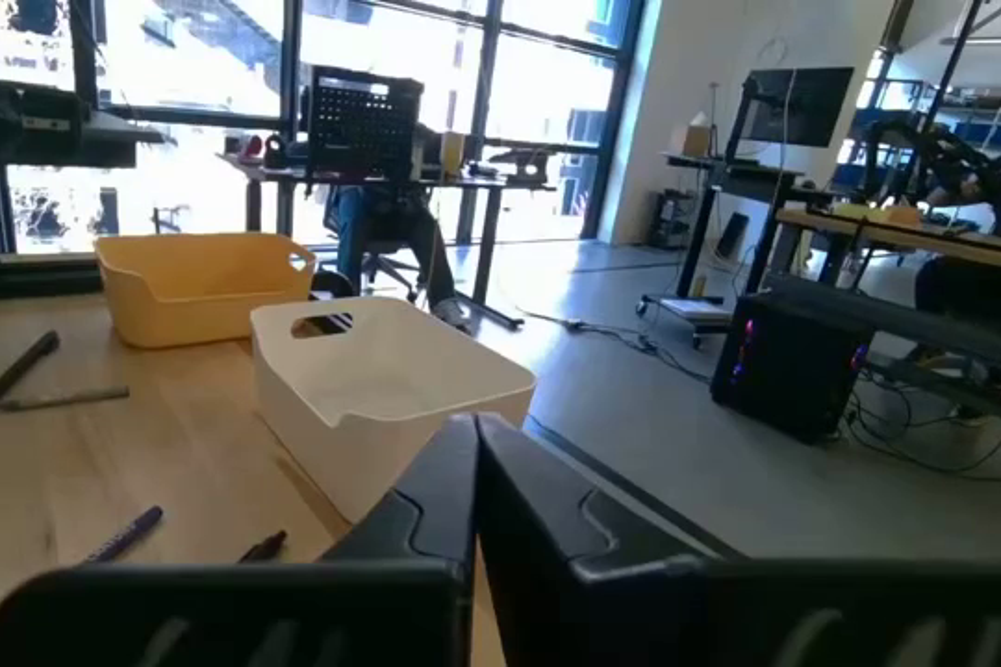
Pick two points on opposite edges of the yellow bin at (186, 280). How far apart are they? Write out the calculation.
Real size ≈ 18.4 cm
Opposite edges: (105, 293), (309, 287)
Apparent size = sqrt((309 - 105)^2 + (293 - 287)^2) = 204 px
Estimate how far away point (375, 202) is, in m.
3.169
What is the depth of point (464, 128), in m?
4.613
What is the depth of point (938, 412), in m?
2.826
